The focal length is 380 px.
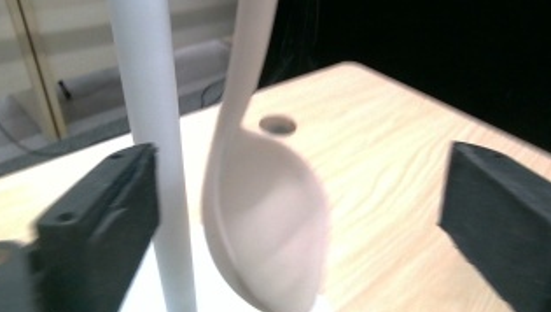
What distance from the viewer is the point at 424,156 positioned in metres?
0.471

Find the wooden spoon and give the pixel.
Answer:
[265,219]

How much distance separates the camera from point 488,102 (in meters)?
1.157

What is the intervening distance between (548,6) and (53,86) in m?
1.467

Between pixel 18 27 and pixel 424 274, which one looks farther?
pixel 18 27

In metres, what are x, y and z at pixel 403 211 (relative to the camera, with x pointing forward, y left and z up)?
(0.393, -0.130, -0.056)

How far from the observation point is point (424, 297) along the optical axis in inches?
12.52

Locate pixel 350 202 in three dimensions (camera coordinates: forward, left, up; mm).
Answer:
(396, -77, -47)

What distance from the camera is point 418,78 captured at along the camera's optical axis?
1.286 metres

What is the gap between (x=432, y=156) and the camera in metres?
0.472

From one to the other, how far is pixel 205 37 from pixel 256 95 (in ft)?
4.038

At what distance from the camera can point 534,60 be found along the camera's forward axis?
3.365 feet

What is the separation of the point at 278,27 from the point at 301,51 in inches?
6.18

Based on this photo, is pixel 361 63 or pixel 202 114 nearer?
pixel 202 114

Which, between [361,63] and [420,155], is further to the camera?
[361,63]

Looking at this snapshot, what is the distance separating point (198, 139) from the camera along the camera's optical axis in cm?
45.5

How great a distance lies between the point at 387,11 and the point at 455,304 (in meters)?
1.154

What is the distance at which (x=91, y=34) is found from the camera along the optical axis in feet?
4.249
